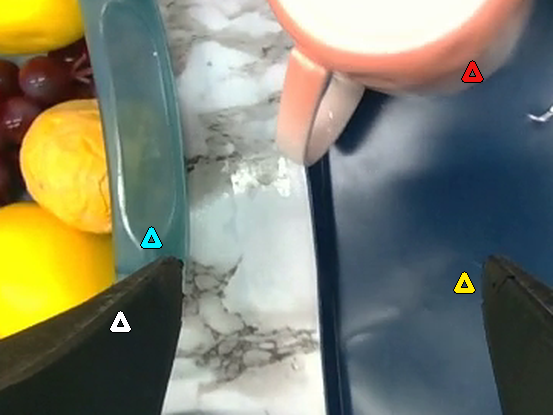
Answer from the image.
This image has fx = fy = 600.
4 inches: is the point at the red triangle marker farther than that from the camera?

yes

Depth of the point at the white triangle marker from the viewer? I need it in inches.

4.5 inches

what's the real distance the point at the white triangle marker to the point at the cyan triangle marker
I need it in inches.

4.0 inches

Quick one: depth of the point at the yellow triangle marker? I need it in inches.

10.0 inches

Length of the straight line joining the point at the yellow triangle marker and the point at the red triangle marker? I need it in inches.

4.0 inches

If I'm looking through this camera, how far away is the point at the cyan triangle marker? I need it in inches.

8.4 inches

